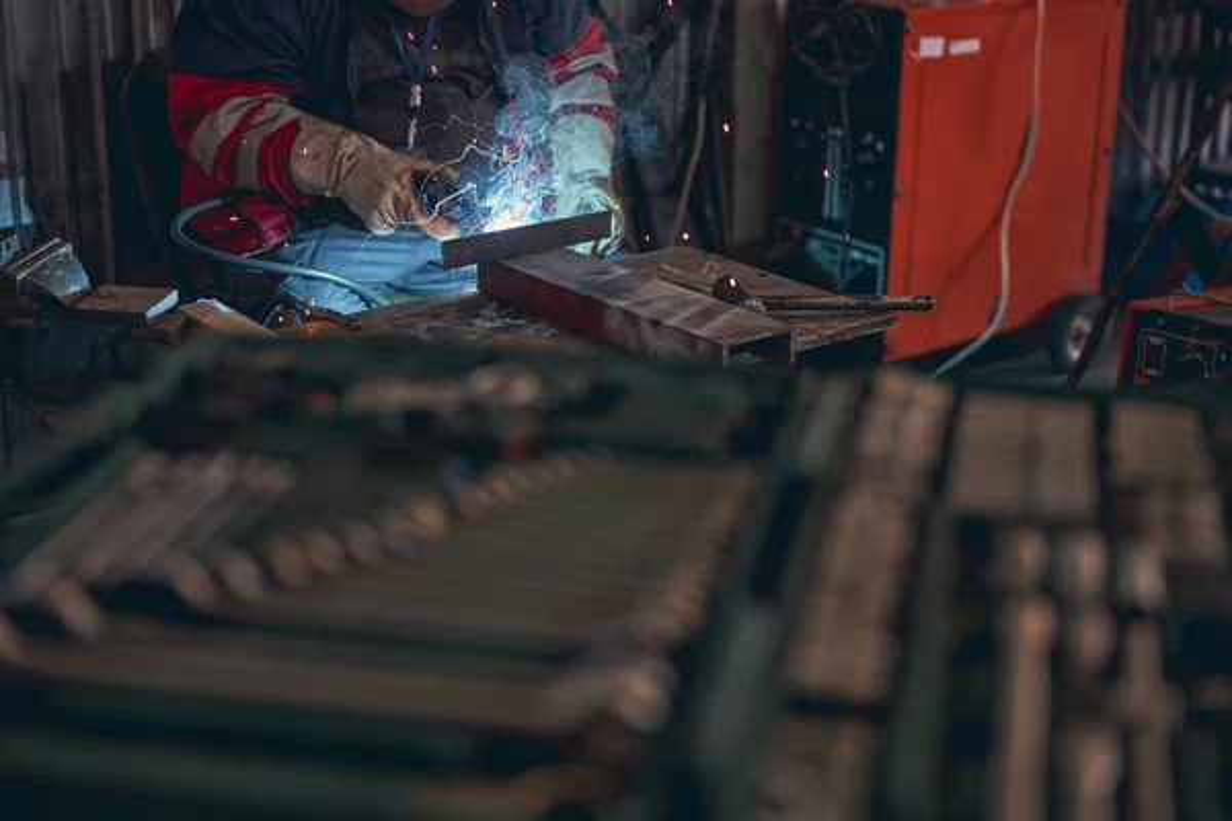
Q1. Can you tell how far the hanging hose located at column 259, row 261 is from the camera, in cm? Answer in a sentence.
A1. In camera coordinates, the hanging hose located at column 259, row 261 has a depth of 326.6 cm.

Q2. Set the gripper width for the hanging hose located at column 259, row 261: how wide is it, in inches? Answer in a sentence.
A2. The true width of the hanging hose located at column 259, row 261 is 0.6 in.

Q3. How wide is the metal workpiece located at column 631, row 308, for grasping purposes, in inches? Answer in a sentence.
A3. For the metal workpiece located at column 631, row 308, the width is 3.5 in.

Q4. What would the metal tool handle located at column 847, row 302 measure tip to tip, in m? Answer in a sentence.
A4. The actual length of the metal tool handle located at column 847, row 302 is close to 0.222 m.

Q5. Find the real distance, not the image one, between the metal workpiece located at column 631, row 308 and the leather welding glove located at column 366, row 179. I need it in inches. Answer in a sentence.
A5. The distance of the metal workpiece located at column 631, row 308 from the leather welding glove located at column 366, row 179 is about 28.1 in.

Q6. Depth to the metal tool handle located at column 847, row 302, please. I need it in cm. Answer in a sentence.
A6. The metal tool handle located at column 847, row 302 appears at a camera distance of 291.3 cm.

